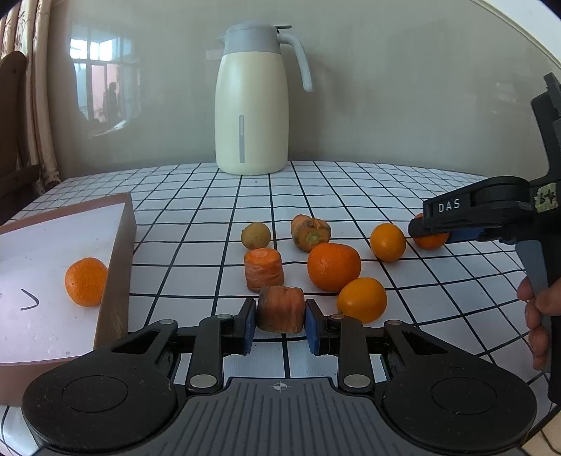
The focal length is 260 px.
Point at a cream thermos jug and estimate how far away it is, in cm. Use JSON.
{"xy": [252, 89], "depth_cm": 36.8}
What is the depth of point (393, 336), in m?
0.082
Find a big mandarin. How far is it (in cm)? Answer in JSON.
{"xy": [363, 300], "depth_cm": 15.6}
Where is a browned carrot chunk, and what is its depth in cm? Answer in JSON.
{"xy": [281, 309], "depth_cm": 13.2}
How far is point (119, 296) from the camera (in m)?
0.151
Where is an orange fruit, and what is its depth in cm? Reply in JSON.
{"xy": [333, 265], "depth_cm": 18.1}
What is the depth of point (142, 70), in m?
0.432
